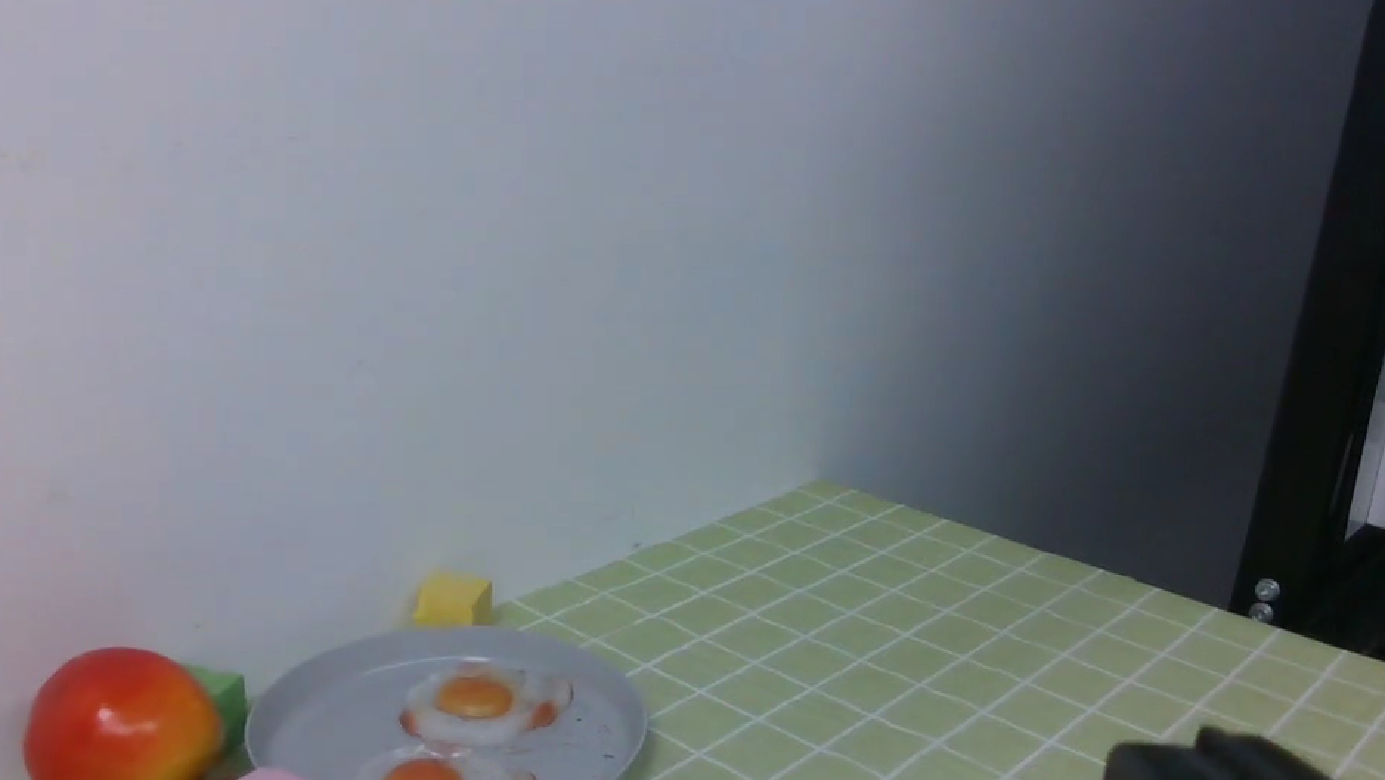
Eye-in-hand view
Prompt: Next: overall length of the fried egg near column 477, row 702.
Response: 3.2in

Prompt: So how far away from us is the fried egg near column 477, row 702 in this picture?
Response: 27.8in

